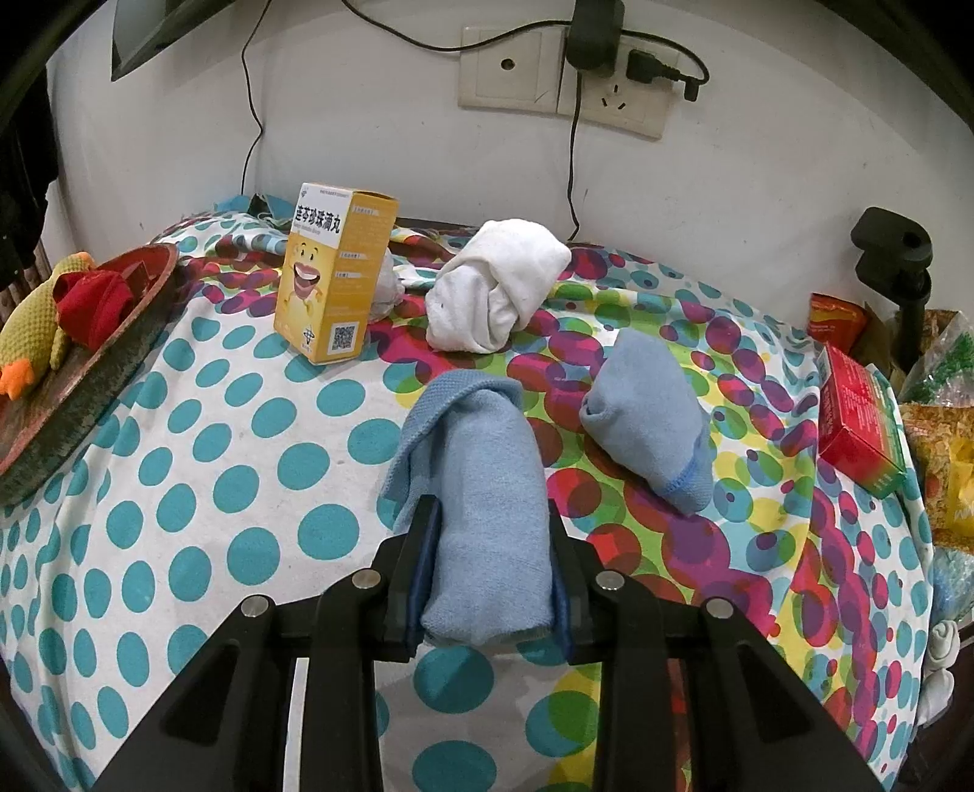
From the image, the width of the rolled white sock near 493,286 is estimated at 5.2 cm.
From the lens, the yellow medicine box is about 15.5 cm away.
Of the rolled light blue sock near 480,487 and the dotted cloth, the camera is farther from the dotted cloth.
